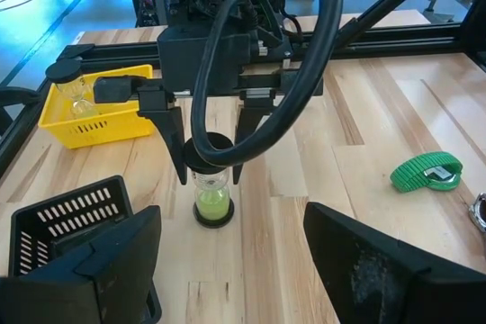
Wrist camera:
> What is the Euclidean distance between the green tape measure at (433, 170) and the small hourglass at (212, 203)? Round it.
I get 26 cm.
> Let me know the length of the green tape measure. Round it.
About 8 cm, I think.
> From where the camera stands, is the green tape measure or the yellow tray closer?
That's the green tape measure.
